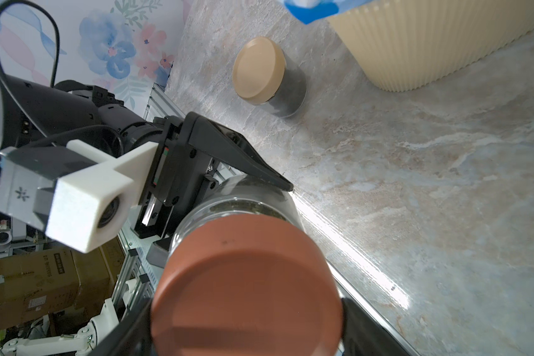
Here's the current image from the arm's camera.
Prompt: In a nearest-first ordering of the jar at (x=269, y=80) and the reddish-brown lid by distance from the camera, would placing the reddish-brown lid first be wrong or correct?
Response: correct

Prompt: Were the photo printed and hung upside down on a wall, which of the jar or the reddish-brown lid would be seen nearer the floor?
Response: the jar

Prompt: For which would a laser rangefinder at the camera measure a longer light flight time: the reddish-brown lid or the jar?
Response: the jar

